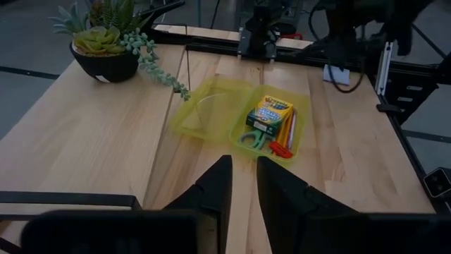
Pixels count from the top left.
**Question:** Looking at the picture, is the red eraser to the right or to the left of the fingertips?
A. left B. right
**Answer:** B

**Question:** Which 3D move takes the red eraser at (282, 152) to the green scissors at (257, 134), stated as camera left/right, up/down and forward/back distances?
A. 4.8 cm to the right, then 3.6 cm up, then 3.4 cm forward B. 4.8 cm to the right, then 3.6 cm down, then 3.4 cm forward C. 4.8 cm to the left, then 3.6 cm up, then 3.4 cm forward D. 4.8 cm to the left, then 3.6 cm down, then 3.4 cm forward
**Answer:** C

